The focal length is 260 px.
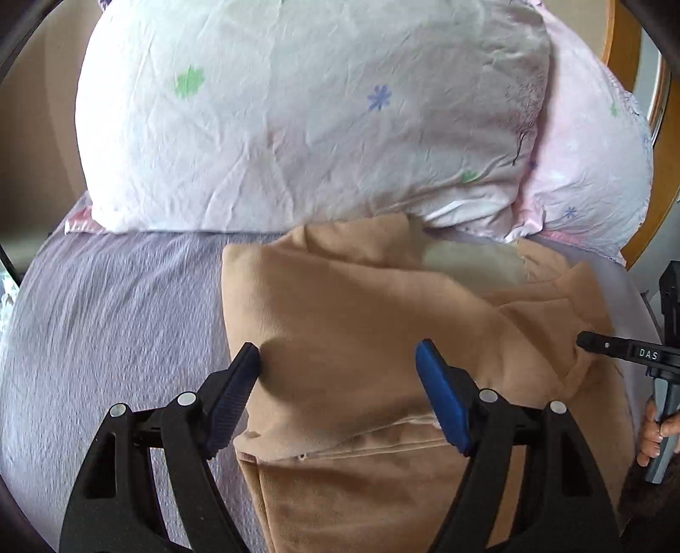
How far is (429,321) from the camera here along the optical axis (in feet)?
0.542

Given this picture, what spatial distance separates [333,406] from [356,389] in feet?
0.047

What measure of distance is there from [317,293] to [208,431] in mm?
108

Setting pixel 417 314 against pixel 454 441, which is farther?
pixel 417 314

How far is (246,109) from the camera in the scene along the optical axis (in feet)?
0.459

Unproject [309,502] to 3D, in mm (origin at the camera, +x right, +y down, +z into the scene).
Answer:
(-15, 119, 101)

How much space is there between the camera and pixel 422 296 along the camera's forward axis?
0.582 ft

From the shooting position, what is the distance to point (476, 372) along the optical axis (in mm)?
144

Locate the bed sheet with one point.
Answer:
(106, 306)

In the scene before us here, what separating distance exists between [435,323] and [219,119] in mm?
200

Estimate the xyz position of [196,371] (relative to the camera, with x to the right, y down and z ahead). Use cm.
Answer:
(-9.2, 6.0, 14.4)

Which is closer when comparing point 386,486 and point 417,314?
point 386,486

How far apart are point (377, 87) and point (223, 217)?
155 mm

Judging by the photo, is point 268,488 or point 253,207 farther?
point 253,207

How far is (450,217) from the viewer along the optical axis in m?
0.245

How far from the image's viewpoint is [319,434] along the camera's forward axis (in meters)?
0.102

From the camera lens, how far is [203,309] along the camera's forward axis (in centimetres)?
17.4

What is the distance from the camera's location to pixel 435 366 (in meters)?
0.093
